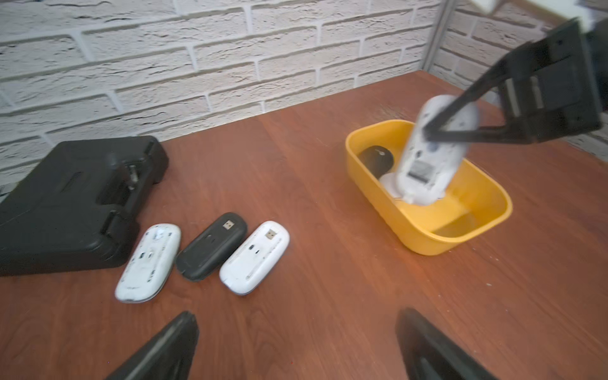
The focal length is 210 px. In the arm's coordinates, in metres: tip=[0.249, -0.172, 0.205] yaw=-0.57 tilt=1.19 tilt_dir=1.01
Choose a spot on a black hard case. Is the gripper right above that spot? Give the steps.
Black hard case: pixel (66, 203)
Spot straight below the gripper: (302, 363)
Gap right in the image ≈ -0.345 m
Gap up in the image ≈ 0.170 m
Image right, in the arm's axes = (cos(yaw), sin(yaw)) = (cos(-0.57), sin(-0.57)) = (0.842, -0.540)
Image up, in the arm's axes = (-sin(yaw), cos(yaw)) = (0.540, 0.842)
Move = gap right × image right + gap up × image up = -0.345 × (0.842, -0.540) + 0.170 × (0.540, 0.842) = (-0.199, 0.329) m
Goal = tip + move = (0.249, -0.172) + (-0.199, 0.329) = (0.050, 0.157) m
Distance to move = √((-0.199)² + 0.329²) = 0.385 m
Lined up (within 0.02 m)? 0.385 ≥ 0.02, so no
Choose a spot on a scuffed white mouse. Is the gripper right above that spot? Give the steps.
Scuffed white mouse: pixel (149, 263)
Spot straight below the gripper: (302, 363)
Gap right in the image ≈ -0.211 m
Gap up in the image ≈ 0.102 m
Image right, in the arm's axes = (cos(yaw), sin(yaw)) = (cos(-0.57), sin(-0.57)) = (0.842, -0.540)
Image up, in the arm's axes = (-sin(yaw), cos(yaw)) = (0.540, 0.842)
Move = gap right × image right + gap up × image up = -0.211 × (0.842, -0.540) + 0.102 × (0.540, 0.842) = (-0.123, 0.200) m
Goal = tip + move = (0.249, -0.172) + (-0.123, 0.200) = (0.126, 0.028) m
Distance to move = √((-0.123)² + 0.200²) = 0.235 m
Lined up (within 0.02 m)? 0.235 ≥ 0.02, so no
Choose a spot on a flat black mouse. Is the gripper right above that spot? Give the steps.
Flat black mouse: pixel (212, 246)
Spot straight below the gripper: (302, 363)
Gap right in the image ≈ -0.128 m
Gap up in the image ≈ 0.124 m
Image right, in the arm's axes = (cos(yaw), sin(yaw)) = (cos(-0.57), sin(-0.57)) = (0.842, -0.540)
Image up, in the arm's axes = (-sin(yaw), cos(yaw)) = (0.540, 0.842)
Move = gap right × image right + gap up × image up = -0.128 × (0.842, -0.540) + 0.124 × (0.540, 0.842) = (-0.041, 0.174) m
Goal = tip + move = (0.249, -0.172) + (-0.041, 0.174) = (0.208, 0.002) m
Distance to move = √((-0.041)² + 0.174²) = 0.179 m
Lined up (within 0.02 m)? 0.179 ≥ 0.02, so no
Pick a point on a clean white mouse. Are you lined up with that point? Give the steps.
Clean white mouse: pixel (255, 258)
Spot straight below the gripper: (302, 363)
Gap right in the image ≈ -0.065 m
Gap up in the image ≈ 0.107 m
Image right, in the arm's axes = (cos(yaw), sin(yaw)) = (cos(-0.57), sin(-0.57)) = (0.842, -0.540)
Image up, in the arm's axes = (-sin(yaw), cos(yaw)) = (0.540, 0.842)
Move = gap right × image right + gap up × image up = -0.065 × (0.842, -0.540) + 0.107 × (0.540, 0.842) = (0.003, 0.125) m
Goal = tip + move = (0.249, -0.172) + (0.003, 0.125) = (0.252, -0.047) m
Distance to move = √(0.003² + 0.125²) = 0.125 m
Lined up (within 0.02 m)? 0.125 ≥ 0.02, so no
